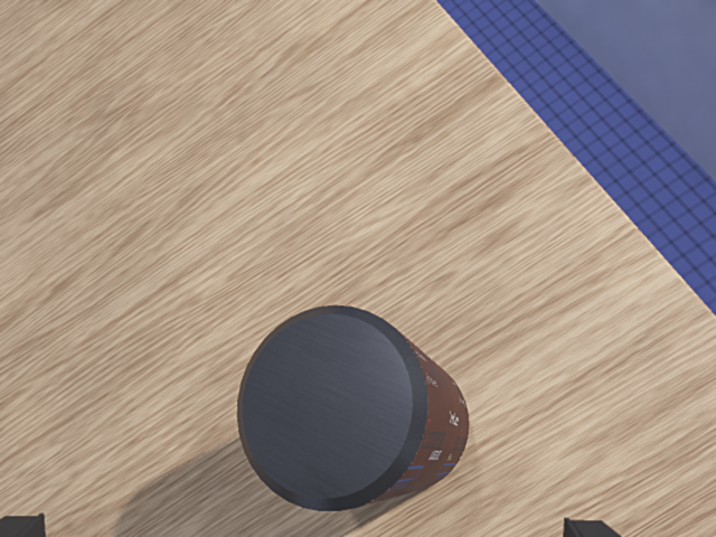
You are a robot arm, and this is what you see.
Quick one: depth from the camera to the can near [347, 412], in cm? 18.8 cm
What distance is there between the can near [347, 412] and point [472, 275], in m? 0.148 m
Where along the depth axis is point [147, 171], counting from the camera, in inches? 15.7 in
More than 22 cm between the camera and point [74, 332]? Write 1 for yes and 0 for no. 1
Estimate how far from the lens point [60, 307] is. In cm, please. 38.7 cm
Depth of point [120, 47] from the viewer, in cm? 44.1 cm
